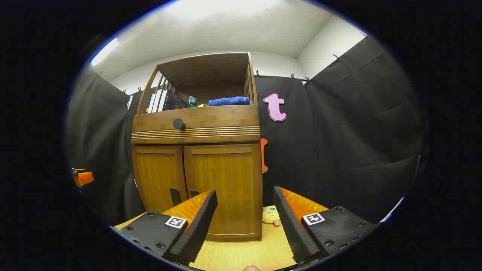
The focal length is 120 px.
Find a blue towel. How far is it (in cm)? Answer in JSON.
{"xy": [228, 101], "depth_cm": 49.1}
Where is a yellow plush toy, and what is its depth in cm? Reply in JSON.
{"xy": [271, 215], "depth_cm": 67.1}
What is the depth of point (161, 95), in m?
0.509
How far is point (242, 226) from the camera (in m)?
0.394
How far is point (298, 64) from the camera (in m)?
2.085
